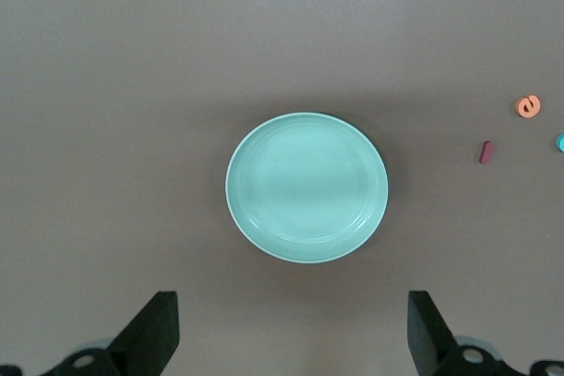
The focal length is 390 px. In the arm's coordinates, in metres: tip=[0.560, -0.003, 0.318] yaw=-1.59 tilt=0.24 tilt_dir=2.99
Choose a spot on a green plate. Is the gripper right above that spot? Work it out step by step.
Green plate: at (307, 187)
Where the gripper would land: (317, 120)
Error right in the image ≈ -0.015 m
Error up in the image ≈ -0.088 m
Image right, in the arm's axes = (cos(yaw), sin(yaw)) = (cos(-1.59), sin(-1.59)) = (-0.019, -1.000)
Image up, in the arm's axes = (-sin(yaw), cos(yaw)) = (1.000, -0.019)
Move = error right × image right + error up × image up = -0.015 × (-0.019, -1.000) + (-0.088) × (1.000, -0.019) = (-0.088, 0.017) m
Target = tip + move = (0.560, -0.003) + (-0.088, 0.017) = (0.472, 0.014) m
Distance to move = √((-0.088)² + 0.017²) = 0.090 m
Lined up (within 0.02 m)? 0.090 ≥ 0.02, so no
